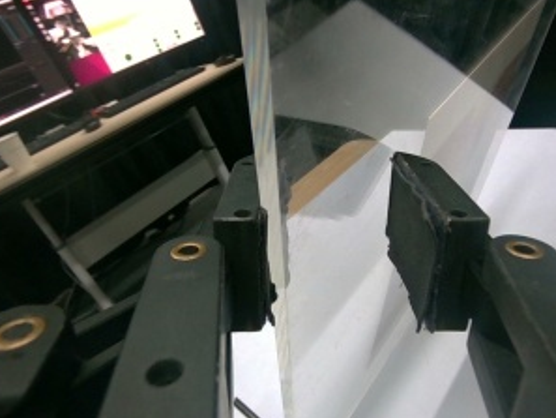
The distance from the camera to the point at (19, 257) is 1614 mm.
From the lens, the point at (534, 278) is about 65 mm away.
The depth of the point at (304, 381) is 152 mm.
Measured point to point, the point at (304, 381) and the point at (19, 257) are 1768 mm apart.
From the point at (113, 276) to the point at (118, 201) it is 370 mm.
